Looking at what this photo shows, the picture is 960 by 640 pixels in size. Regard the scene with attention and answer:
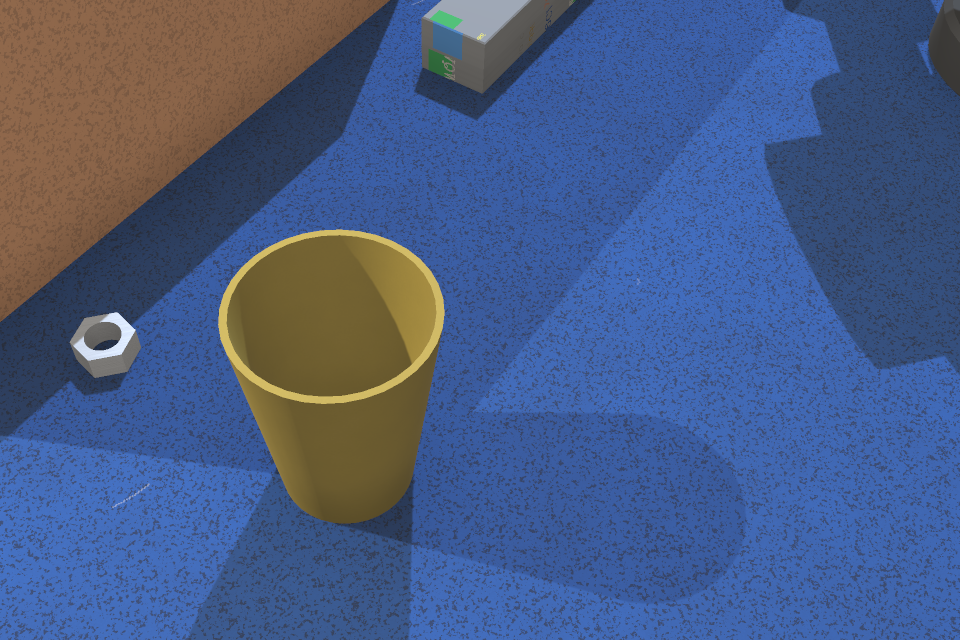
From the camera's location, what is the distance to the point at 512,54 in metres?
0.668

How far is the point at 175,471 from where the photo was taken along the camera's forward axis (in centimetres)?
49.2

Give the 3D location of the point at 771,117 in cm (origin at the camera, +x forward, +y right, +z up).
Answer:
(65.4, 16.9, 11.7)

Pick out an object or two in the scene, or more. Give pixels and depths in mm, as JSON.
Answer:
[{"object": "cup", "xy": [336, 345], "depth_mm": 479}]

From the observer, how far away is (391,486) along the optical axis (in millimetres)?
465

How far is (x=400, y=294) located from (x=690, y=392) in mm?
159

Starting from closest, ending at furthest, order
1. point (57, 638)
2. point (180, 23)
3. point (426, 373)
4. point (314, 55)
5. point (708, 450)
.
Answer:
point (426, 373) → point (57, 638) → point (708, 450) → point (180, 23) → point (314, 55)

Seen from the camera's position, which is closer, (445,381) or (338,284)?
(338,284)

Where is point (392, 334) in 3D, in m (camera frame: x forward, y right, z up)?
(0.466, -0.036, -0.006)

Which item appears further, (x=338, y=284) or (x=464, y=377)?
(x=464, y=377)

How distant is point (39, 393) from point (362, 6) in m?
0.312

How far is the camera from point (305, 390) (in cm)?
48.9

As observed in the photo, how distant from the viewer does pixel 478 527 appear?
48.0cm

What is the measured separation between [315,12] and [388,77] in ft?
0.182

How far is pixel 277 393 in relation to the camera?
1.278 ft

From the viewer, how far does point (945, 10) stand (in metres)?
0.672

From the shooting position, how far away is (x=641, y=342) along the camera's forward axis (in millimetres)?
546

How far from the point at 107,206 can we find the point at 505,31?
9.52 inches
